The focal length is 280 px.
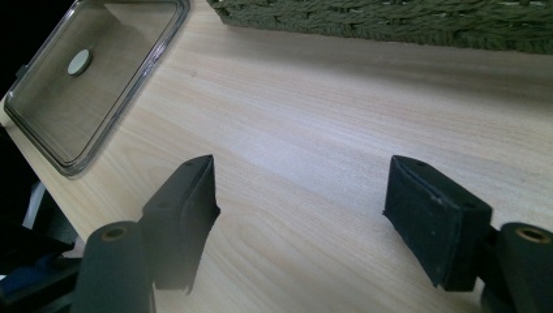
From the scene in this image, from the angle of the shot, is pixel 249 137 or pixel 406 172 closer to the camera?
pixel 406 172

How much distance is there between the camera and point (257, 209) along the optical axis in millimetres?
150

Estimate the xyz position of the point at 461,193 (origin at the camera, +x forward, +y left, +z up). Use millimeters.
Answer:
(69, -45, -9)

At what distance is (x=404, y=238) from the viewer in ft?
0.288

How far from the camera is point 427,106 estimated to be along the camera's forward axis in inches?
5.07

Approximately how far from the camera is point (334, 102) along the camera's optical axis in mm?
153

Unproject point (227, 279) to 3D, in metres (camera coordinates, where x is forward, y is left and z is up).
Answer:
(0.142, 0.024, -0.063)

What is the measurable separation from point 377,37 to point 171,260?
0.146 meters

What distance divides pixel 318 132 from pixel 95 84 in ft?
0.878

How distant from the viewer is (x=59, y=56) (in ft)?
1.275

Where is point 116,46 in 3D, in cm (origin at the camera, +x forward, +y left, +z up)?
(31.1, 17.6, 12.1)

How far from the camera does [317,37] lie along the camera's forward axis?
0.177 metres

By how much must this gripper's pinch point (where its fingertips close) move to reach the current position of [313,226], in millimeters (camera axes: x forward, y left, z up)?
(20, -9, -27)

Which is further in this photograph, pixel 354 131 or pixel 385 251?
pixel 354 131

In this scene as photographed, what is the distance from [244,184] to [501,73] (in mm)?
131

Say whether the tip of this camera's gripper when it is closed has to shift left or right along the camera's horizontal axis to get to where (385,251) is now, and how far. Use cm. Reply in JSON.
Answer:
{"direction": "right", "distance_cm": 3.6}

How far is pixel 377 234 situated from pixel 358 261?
0.046ft

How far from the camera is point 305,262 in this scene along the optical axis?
0.128 m

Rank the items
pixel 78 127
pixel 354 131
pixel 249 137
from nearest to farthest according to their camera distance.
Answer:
pixel 354 131 → pixel 249 137 → pixel 78 127

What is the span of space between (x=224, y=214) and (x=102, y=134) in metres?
0.162

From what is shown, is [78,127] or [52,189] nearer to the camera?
[52,189]

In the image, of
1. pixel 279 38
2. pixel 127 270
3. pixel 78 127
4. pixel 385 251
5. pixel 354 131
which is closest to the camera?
pixel 127 270

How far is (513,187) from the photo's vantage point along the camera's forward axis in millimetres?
103

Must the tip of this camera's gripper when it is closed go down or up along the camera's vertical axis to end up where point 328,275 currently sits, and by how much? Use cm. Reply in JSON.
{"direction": "down", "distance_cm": 4.5}

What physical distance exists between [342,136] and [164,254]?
0.102 meters

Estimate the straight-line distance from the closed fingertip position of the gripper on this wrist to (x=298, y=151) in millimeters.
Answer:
41

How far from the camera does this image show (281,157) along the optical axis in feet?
0.511
